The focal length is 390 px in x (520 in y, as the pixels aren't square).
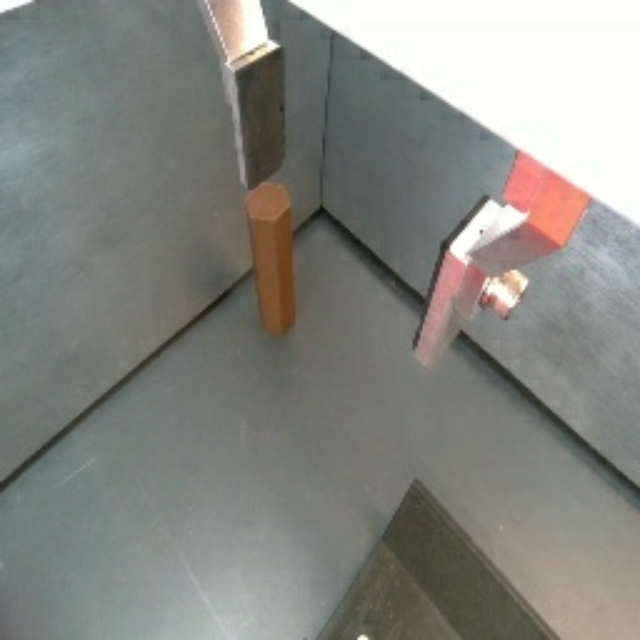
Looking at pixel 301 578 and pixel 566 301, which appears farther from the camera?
pixel 566 301

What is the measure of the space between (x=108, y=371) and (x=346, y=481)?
0.197 meters

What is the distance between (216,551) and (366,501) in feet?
0.351

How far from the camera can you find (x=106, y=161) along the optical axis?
0.303m

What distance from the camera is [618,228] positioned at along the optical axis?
28.1cm

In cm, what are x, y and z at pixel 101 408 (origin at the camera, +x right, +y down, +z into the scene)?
(-16.9, 5.2, 31.1)

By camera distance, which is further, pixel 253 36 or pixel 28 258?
pixel 28 258

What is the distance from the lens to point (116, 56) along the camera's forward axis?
30.4cm

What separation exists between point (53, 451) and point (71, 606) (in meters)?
0.089

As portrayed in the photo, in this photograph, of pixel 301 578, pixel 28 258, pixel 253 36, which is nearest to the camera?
pixel 253 36

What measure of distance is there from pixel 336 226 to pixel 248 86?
29.5cm

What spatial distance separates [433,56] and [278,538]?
249 mm

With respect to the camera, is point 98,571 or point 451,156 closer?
point 98,571

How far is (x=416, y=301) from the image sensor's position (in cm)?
36.4

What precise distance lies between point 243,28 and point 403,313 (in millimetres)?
268

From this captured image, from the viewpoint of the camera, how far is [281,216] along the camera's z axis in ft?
0.883

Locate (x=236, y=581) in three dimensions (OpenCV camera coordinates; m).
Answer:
(-0.050, 0.128, 0.256)

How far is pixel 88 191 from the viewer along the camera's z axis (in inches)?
11.73

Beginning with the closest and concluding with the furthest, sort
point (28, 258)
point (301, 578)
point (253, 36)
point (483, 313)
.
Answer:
1. point (253, 36)
2. point (301, 578)
3. point (28, 258)
4. point (483, 313)

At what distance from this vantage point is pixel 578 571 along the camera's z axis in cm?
25.9

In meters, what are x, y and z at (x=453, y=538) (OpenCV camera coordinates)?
(0.085, 0.098, 0.235)

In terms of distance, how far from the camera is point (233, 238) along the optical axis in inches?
14.18

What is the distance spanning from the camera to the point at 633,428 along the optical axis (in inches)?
10.83
